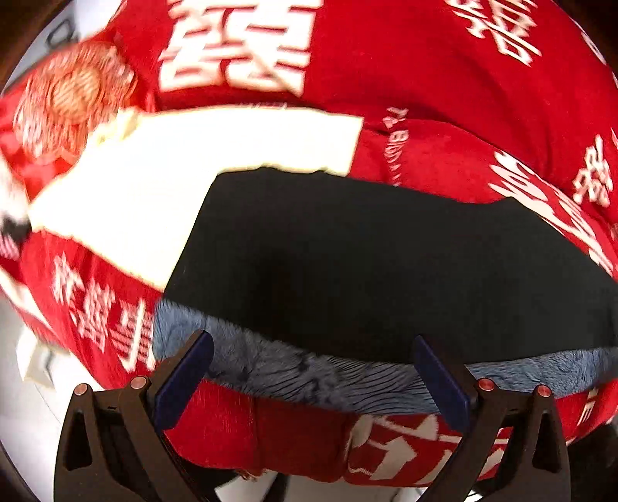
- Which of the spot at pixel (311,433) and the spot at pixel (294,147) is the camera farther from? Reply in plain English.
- The spot at pixel (294,147) is farther.
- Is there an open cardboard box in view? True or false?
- false
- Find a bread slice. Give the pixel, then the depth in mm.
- I can't see the bread slice here.
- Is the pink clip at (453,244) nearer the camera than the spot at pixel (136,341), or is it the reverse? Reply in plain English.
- I don't see the pink clip anywhere in the frame.
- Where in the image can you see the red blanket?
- (424,97)
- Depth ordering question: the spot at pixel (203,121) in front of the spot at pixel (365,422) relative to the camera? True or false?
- false
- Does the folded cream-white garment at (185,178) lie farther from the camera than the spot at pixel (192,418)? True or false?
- true
